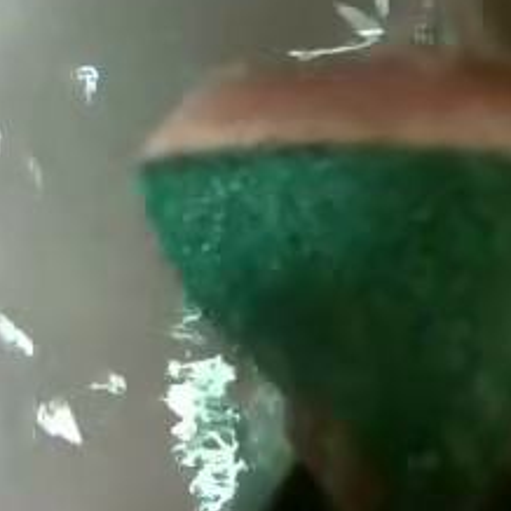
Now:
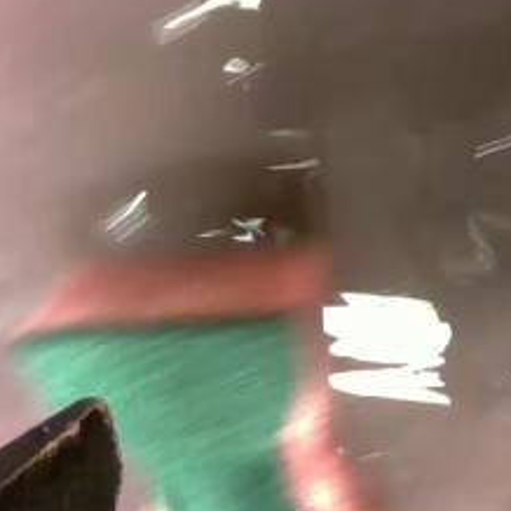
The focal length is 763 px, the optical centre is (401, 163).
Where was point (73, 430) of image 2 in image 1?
on the gripper
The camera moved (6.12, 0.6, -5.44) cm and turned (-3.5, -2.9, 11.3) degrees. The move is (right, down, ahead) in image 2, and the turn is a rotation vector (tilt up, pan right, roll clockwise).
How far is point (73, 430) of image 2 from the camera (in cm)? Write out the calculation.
In image 1: it moves with the camera, so can't triangulate
Estimated depth ≈ 8.3 cm
